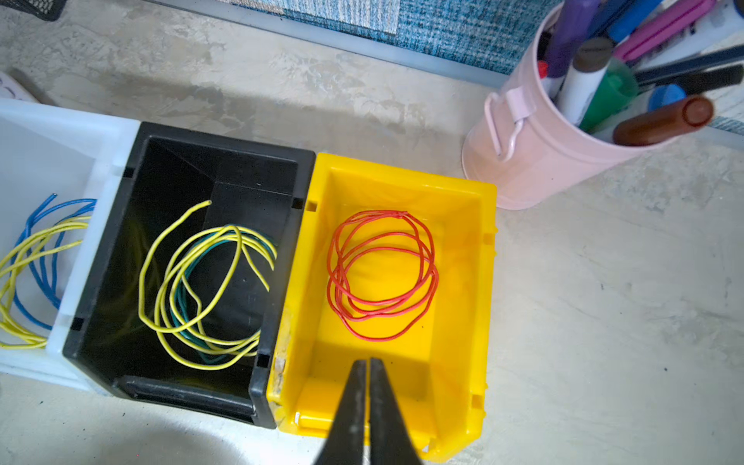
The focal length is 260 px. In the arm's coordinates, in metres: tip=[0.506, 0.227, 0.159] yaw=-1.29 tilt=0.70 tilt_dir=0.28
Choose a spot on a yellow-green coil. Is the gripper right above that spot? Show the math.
Yellow-green coil: pixel (219, 233)
Spot straight below the gripper: (365, 329)
Gap right in the picture: about -0.107 m
Gap up in the picture: about 0.068 m
Picture right, in the arm's axes = (cos(yaw), sin(yaw)) = (cos(-1.29), sin(-1.29)) = (0.277, -0.961)
Picture up, in the arm's axes = (-sin(yaw), cos(yaw)) = (0.961, 0.277)
Move = gap right * picture right + gap up * picture up = -0.107 * (0.277, -0.961) + 0.068 * (0.961, 0.277) = (0.036, 0.122) m
New position = tip + move = (0.506, 0.227) + (0.036, 0.122) = (0.542, 0.349) m
Distance to move = sqrt(0.036^2 + 0.122^2) = 0.127 m
Lined up (within 0.02 m)? 0.127 >= 0.02, so no
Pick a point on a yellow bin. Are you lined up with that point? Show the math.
Yellow bin: pixel (463, 322)
Spot straight below the gripper: (365, 329)
Gap right in the picture: about 0.066 m
Gap up in the picture: about 0.010 m
Picture right, in the arm's axes = (cos(yaw), sin(yaw)) = (cos(-1.29), sin(-1.29)) = (0.277, -0.961)
Picture up, in the arm's axes = (-sin(yaw), cos(yaw)) = (0.961, 0.277)
Move = gap right * picture right + gap up * picture up = 0.066 * (0.277, -0.961) + 0.010 * (0.961, 0.277) = (0.028, -0.061) m
New position = tip + move = (0.506, 0.227) + (0.028, -0.061) = (0.534, 0.166) m
Distance to move = sqrt(0.028^2 + (-0.061)^2) = 0.067 m
Lined up (within 0.02 m)? 0.067 >= 0.02, so no
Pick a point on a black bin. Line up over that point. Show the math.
Black bin: pixel (241, 169)
Spot straight below the gripper: (365, 329)
Gap right in the picture: about -0.093 m
Gap up in the picture: about 0.114 m
Picture right, in the arm's axes = (cos(yaw), sin(yaw)) = (cos(-1.29), sin(-1.29)) = (0.277, -0.961)
Picture up, in the arm's axes = (-sin(yaw), cos(yaw)) = (0.961, 0.277)
Move = gap right * picture right + gap up * picture up = -0.093 * (0.277, -0.961) + 0.114 * (0.961, 0.277) = (0.084, 0.121) m
New position = tip + move = (0.506, 0.227) + (0.084, 0.121) = (0.590, 0.348) m
Distance to move = sqrt(0.084^2 + 0.121^2) = 0.147 m
Lined up before moving (within 0.02 m)? 0.147 >= 0.02, so no
